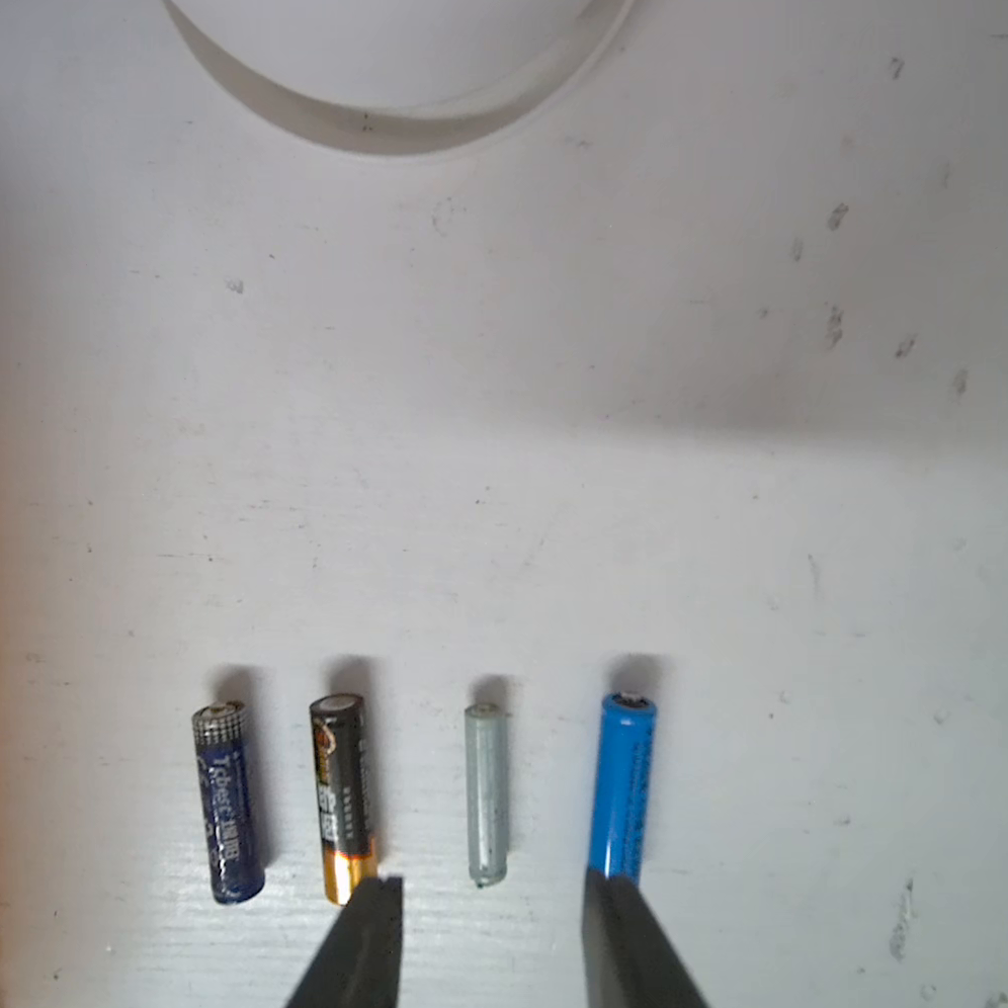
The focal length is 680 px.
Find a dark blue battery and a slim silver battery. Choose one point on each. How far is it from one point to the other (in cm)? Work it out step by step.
Dark blue battery: at (237, 875), depth: about 17.8 cm
Slim silver battery: at (487, 728), depth: about 17.6 cm
Offset in the image plane: about 7.5 cm
Depth offset = 17.8 - 17.6 = 0.2 cm
Total distance = sqrt(offset in the image plane^2 + depth offset^2) = sqrt(7.5^2 + 0.2^2) = 7.5 cm
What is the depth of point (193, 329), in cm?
17.8
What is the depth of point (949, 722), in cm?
17.8
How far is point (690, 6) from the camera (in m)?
0.165
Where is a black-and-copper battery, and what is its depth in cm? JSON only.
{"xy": [338, 724], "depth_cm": 17.2}
